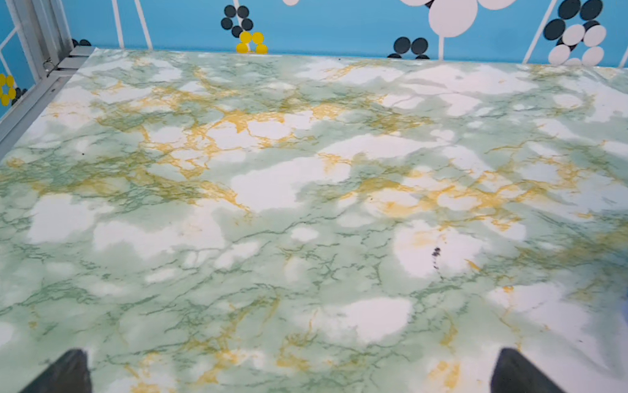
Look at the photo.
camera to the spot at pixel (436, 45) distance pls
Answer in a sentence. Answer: The spot at pixel (436, 45) sits 0.487 metres from the camera.
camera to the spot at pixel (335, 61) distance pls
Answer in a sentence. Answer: The spot at pixel (335, 61) sits 0.436 metres from the camera.
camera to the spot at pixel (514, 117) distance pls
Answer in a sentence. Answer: The spot at pixel (514, 117) sits 0.383 metres from the camera.
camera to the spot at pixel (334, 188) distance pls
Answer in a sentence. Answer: The spot at pixel (334, 188) sits 0.305 metres from the camera.
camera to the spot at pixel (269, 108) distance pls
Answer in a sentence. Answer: The spot at pixel (269, 108) sits 0.367 metres from the camera.
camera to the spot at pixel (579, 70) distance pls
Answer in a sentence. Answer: The spot at pixel (579, 70) sits 0.458 metres from the camera.
